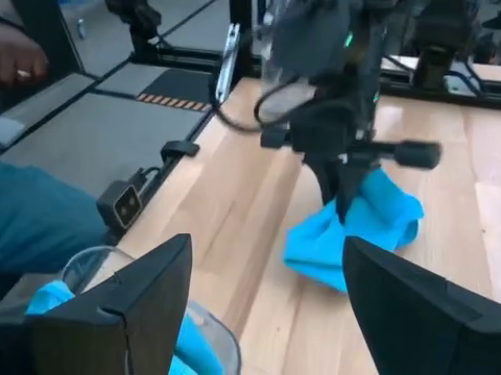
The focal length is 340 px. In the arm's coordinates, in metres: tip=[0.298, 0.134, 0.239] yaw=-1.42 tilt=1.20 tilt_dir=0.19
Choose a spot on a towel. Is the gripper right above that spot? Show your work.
Towel: pixel (384, 214)
Spot straight below the gripper: below the image
Gap right in the image ≈ 0.139 m
Gap up in the image ≈ 0.208 m
Image right, in the arm's axes = (cos(yaw), sin(yaw)) = (cos(-1.42), sin(-1.42)) = (0.150, -0.989)
Image up, in the arm's axes = (-sin(yaw), cos(yaw)) = (0.989, 0.150)
Move = gap right * image right + gap up * image up = 0.139 * (0.150, -0.989) + 0.208 * (0.989, 0.150) = (0.227, -0.106) m
New position = tip + move = (0.298, 0.134) + (0.227, -0.106) = (0.525, 0.028) m
Length of the move = sqrt(0.227^2 + (-0.106)^2) = 0.251 m
Lined up (within 0.02 m)? 0.251 >= 0.02, so no
